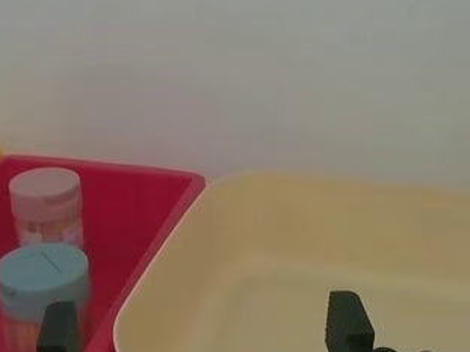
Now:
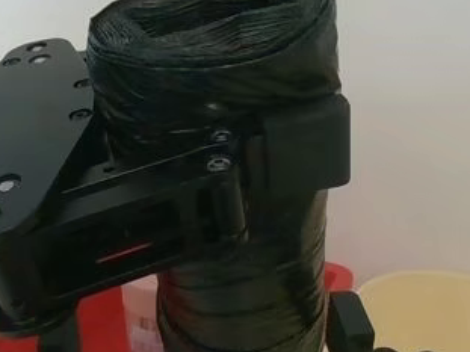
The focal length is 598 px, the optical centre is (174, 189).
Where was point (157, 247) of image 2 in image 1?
moved
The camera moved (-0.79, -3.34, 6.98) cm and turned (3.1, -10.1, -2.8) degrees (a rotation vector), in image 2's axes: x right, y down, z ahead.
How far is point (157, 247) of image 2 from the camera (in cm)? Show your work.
In image 1: it moved, so can't triangulate
Depth ≈ 11.9 cm
